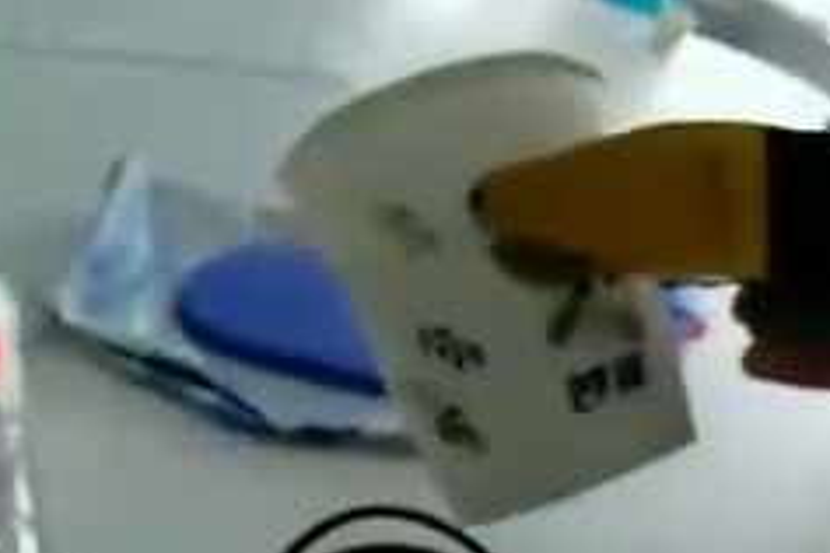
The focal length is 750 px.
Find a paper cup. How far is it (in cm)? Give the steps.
Pixel: (541, 386)
Opposite edges: (422, 73), (563, 495)
Apparent size = sqrt((563 - 422)^2 + (495 - 73)^2) = 445 px
True size ≈ 8.1 cm
Depth = focal length * true size / apparent size = 750 * 8.1 / 445 = 13.7 cm
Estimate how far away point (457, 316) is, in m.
0.133
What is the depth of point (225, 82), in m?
0.493
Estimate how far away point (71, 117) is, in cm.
39.0
